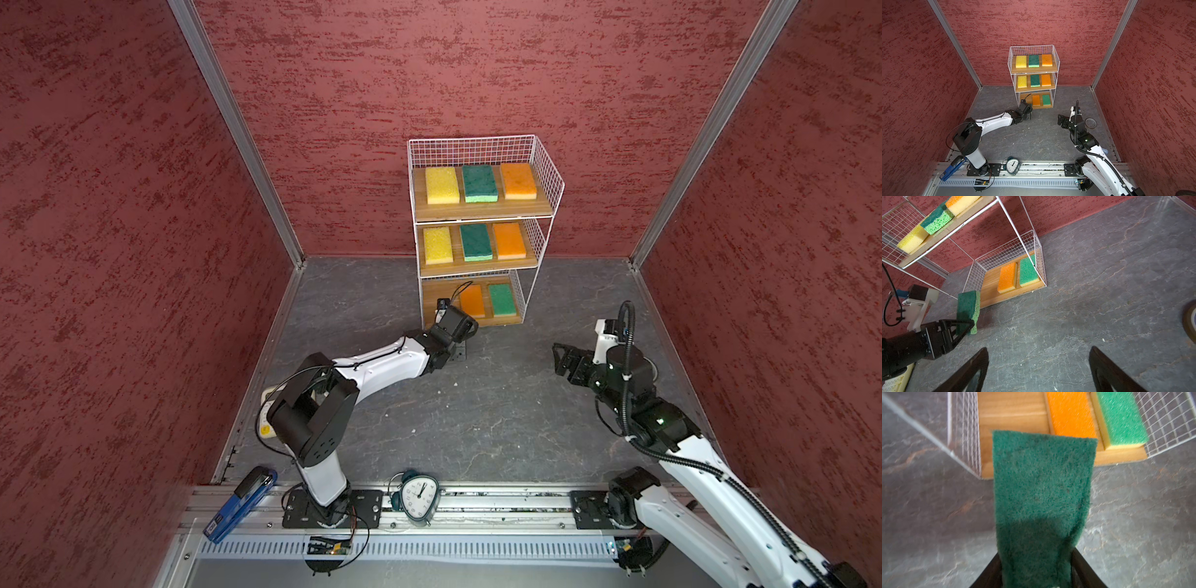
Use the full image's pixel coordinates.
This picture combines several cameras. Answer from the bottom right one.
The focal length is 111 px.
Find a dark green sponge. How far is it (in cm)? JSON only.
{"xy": [1041, 487], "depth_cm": 7.4}
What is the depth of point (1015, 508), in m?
0.073
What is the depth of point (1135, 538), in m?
0.187
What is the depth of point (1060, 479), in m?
0.075
